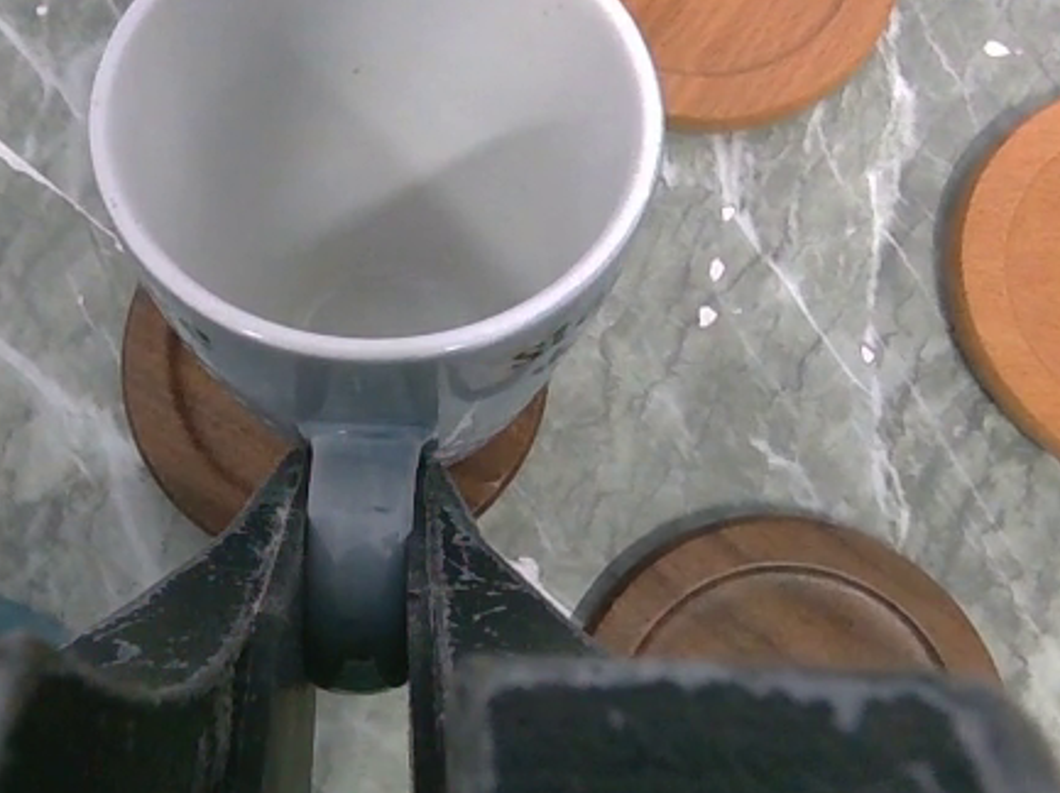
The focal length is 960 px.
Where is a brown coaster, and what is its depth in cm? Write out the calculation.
Pixel: (762, 591)
Opposite edges: (615, 582), (952, 602)
Span in pixels = sqrt((952 - 615)**2 + (602 - 582)**2) = 338 px
True span ~ 6.8 cm
Depth = focal length * true span / span in pixels = 960 * 6.8 / 338 = 19.3 cm
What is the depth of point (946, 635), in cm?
19.0
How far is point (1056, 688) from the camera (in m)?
0.19
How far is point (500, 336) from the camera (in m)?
0.10
